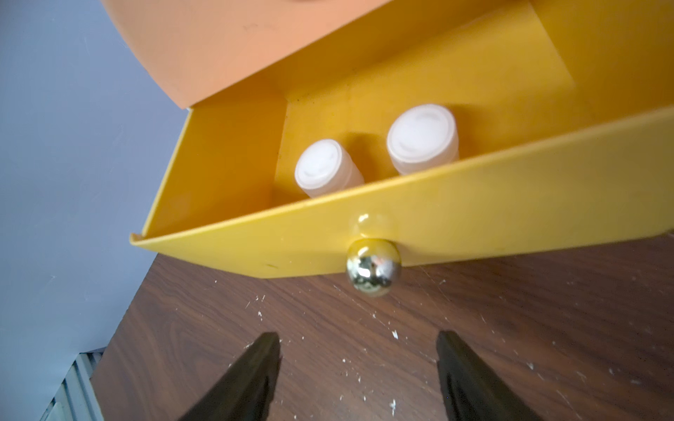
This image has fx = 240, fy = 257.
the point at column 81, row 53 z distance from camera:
353mm
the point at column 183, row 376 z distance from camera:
304mm
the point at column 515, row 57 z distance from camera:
133mm
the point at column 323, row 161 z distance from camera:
135mm
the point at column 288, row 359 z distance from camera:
248mm
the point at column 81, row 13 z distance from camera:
348mm
